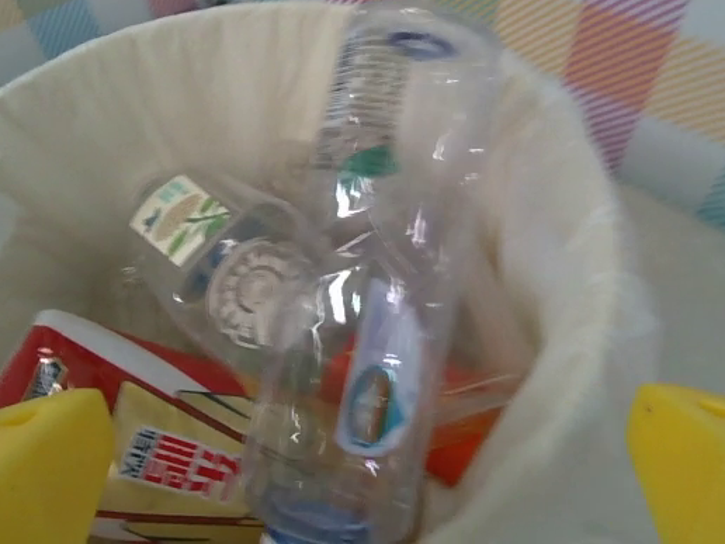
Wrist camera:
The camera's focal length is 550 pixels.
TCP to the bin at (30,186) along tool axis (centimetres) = 17
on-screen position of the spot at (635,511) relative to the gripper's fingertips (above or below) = below
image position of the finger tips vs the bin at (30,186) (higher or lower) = lower
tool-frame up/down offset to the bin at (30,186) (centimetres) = 3 down
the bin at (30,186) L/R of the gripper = left
